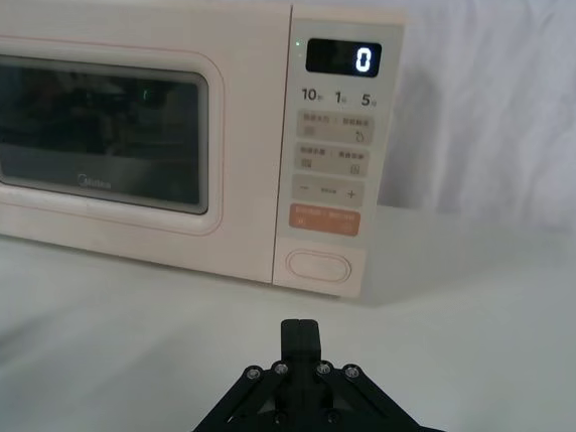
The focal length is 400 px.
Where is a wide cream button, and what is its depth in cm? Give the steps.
Position in the image: (319, 266)
Edges: (286, 261), (350, 270)
Apparent span = sqrt((350 - 286)^2 + (270 - 261)^2) = 65 px
True span: about 5.8 cm
Depth = focal length * true span / apparent span = 400 * 5.8 / 65 = 35.7 cm
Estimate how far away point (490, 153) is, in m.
0.615
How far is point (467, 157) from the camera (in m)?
0.626
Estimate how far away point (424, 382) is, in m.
0.300
